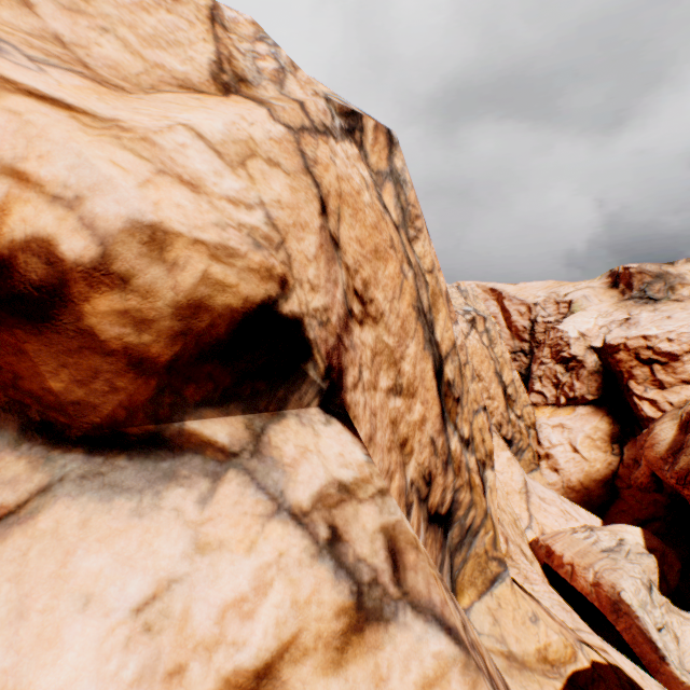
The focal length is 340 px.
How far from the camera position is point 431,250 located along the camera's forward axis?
10.9 metres

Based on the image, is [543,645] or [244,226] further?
[543,645]

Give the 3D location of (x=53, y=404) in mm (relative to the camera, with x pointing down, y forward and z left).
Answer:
(527, 3041, 2571)

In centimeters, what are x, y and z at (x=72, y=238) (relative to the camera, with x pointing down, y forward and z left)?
(-84, 271, 214)

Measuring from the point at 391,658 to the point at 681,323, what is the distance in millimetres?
42209

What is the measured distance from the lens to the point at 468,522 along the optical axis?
10.8 meters

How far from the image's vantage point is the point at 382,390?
6648 millimetres

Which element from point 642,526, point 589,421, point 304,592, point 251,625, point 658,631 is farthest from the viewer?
point 589,421

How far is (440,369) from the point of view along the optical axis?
9.70 m

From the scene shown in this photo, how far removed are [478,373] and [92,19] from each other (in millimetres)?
31350

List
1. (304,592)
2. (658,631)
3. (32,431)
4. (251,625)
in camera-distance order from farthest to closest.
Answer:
(658,631), (32,431), (304,592), (251,625)

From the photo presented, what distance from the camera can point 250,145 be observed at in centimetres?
444

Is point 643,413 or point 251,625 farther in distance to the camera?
point 643,413

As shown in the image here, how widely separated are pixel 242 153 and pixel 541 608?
1559 cm

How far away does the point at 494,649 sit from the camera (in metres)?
10.0

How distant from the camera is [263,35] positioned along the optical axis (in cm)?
663

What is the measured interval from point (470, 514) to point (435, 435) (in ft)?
12.8

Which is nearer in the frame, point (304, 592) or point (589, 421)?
point (304, 592)

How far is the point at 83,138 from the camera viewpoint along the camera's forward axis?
2812 mm

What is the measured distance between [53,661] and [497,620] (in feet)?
40.8

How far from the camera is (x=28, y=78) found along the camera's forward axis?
2.98 meters

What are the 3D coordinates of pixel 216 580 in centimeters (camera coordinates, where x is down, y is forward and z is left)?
(190, 278, 104)

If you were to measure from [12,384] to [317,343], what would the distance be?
2.98 m
